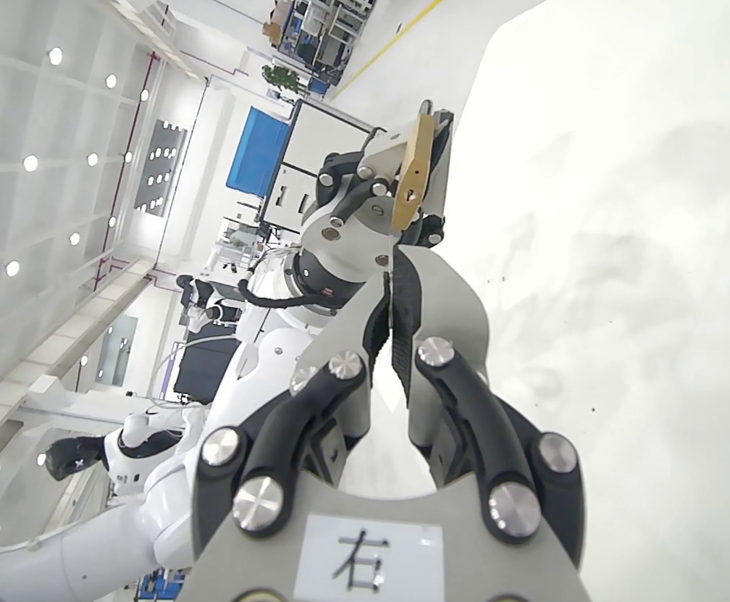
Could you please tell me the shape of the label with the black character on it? Roughly rectangular
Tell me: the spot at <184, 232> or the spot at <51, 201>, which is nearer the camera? I'd say the spot at <51, 201>.
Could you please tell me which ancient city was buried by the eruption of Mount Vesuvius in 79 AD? Pompeii was buried by that eruption, along with nearby towns such as Herculaneum.
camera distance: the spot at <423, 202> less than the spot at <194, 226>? yes
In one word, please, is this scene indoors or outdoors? Indoors
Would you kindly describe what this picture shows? A robot gripper with grey and black jaws and a label bearing a Chinese character points toward another gripper that has a gold-coloured part, beside a large white surface in a bright room with white robot arms and equipment in the background.
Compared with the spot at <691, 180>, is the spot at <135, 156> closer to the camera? no
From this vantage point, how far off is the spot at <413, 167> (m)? Roughly 0.15 meters.
